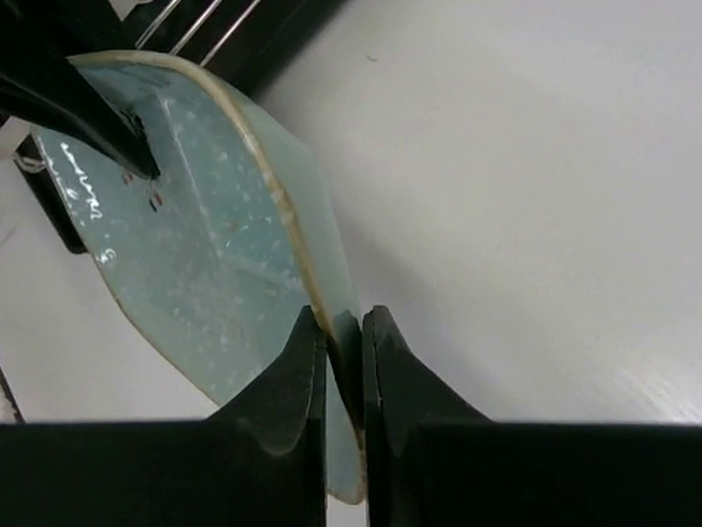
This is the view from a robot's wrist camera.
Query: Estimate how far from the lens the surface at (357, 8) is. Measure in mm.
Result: 413
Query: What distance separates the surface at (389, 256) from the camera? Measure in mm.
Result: 349
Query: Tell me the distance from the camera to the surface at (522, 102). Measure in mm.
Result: 341
